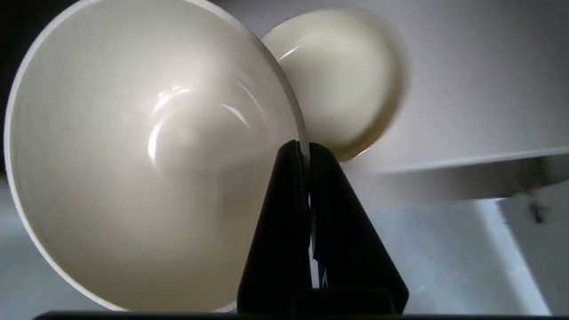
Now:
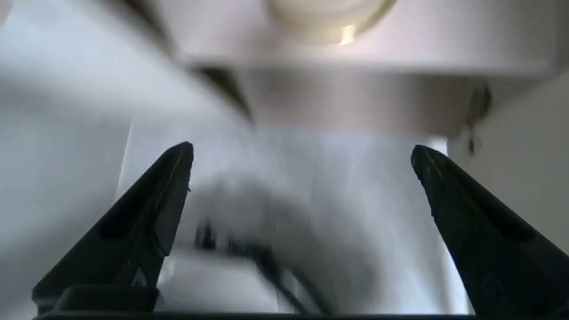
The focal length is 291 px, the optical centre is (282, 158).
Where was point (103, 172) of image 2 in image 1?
hidden
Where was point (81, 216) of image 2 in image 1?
out of view
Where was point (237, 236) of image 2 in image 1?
out of view
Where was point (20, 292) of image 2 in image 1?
out of view
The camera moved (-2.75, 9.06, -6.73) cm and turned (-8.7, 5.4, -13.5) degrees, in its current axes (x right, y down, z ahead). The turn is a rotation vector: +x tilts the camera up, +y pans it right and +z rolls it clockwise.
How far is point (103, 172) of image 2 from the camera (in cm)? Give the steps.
Match in image 1: hidden, so can't triangulate
Estimated depth ≈ 80.1 cm
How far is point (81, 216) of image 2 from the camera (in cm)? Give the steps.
Match in image 1: out of view, so can't triangulate
Estimated depth ≈ 75.4 cm
